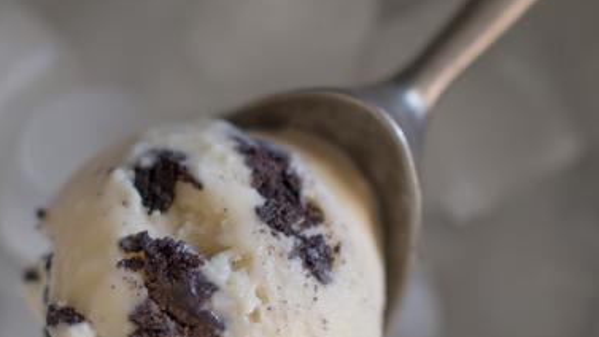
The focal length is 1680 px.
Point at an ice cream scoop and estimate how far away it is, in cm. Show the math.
Position in the image: (215, 290)
Edges: (46, 258), (380, 325)
Size in pixels = √((380 − 46)² + (325 − 258)²) = 341 px
Real size ≈ 4.9 cm
Depth = focal length × real size / size in pixels = 1680 × 4.9 / 341 = 24.1 cm
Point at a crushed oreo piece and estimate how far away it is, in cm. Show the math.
Position in the image: (288, 205)
Edges: (248, 137), (329, 280)
Size in pixels = √((329 − 248)² + (280 − 137)²) = 164 px
Real size ≈ 2.4 cm
Depth = focal length × real size / size in pixels = 1680 × 2.4 / 164 = 24.6 cm
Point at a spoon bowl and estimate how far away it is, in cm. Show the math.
Position in the image: (367, 151)
Edges: (310, 91), (415, 240)
Size in pixels = √((415 − 310)² + (240 − 91)²) = 182 px
Real size ≈ 2.9 cm
Depth = focal length × real size / size in pixels = 1680 × 2.9 / 182 = 26.8 cm
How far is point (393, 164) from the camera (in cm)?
26.6
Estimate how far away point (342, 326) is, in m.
0.248
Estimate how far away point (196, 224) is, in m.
0.245
